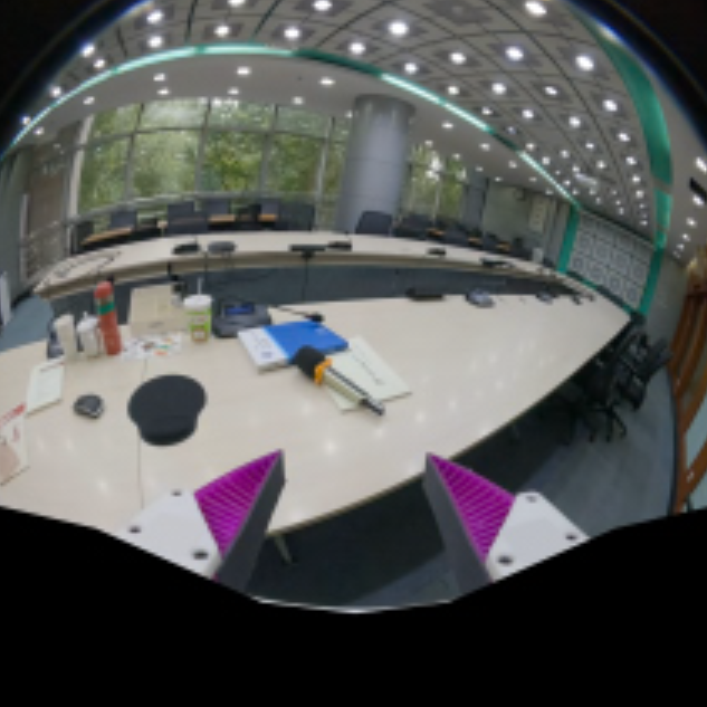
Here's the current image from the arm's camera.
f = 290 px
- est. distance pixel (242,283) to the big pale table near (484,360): 1.9 m
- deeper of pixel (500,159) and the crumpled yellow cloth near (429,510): Crumpled yellow cloth not visible
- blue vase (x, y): Not found
